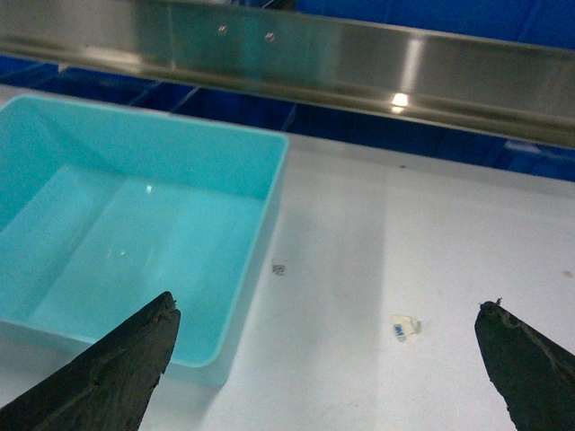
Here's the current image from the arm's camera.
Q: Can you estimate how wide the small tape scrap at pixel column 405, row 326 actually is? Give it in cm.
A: 2.7 centimeters
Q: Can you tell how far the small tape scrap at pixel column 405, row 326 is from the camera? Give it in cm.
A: 35.0 centimeters
